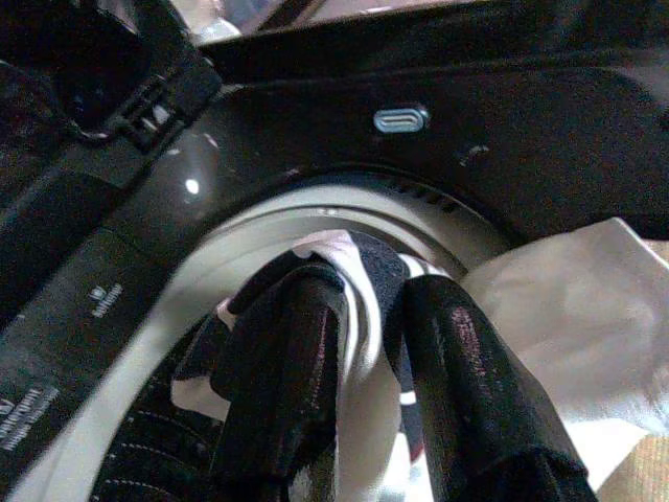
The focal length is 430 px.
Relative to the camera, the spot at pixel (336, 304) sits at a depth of 8.2 centimetres.
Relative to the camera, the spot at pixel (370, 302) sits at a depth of 8.9 centimetres.
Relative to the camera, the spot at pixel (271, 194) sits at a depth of 41.4 centimetres.
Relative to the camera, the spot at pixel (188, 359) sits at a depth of 14.0 centimetres.
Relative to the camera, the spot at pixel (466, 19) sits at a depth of 26.0 centimetres.
